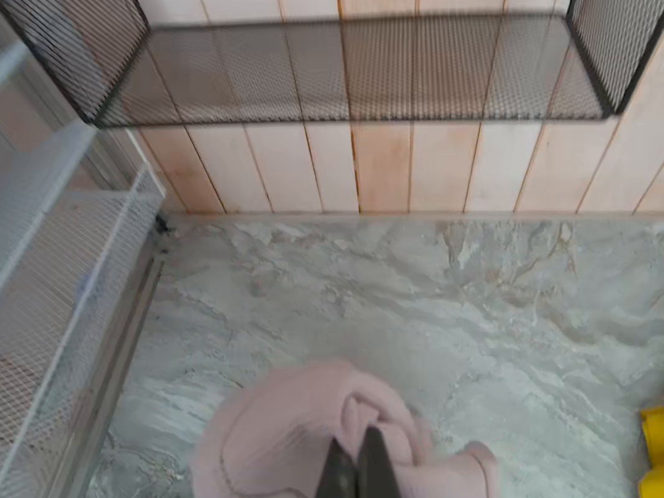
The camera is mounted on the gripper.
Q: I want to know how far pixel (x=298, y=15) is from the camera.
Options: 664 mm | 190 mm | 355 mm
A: 355 mm
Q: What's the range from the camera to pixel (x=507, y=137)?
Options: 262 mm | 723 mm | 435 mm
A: 435 mm
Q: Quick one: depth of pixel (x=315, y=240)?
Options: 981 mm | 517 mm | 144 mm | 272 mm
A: 517 mm
